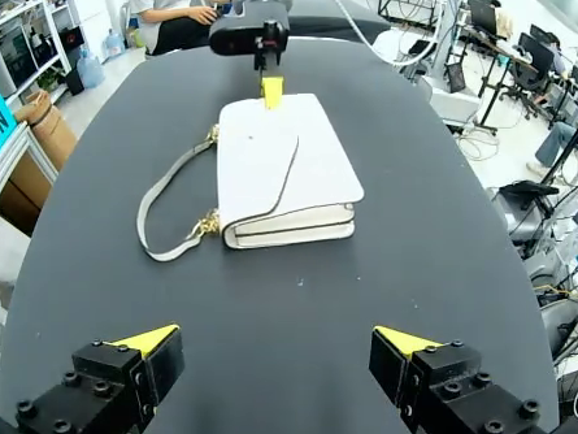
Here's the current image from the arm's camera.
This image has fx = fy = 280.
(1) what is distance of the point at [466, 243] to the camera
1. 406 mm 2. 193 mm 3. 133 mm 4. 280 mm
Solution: 4.
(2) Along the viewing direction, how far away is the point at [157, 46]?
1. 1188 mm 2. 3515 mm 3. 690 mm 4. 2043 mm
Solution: 1.
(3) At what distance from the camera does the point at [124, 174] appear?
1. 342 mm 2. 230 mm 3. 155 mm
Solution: 1.
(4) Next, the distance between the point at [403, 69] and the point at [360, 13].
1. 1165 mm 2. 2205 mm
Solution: 1.
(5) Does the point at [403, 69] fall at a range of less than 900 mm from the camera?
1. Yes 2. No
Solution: 2.
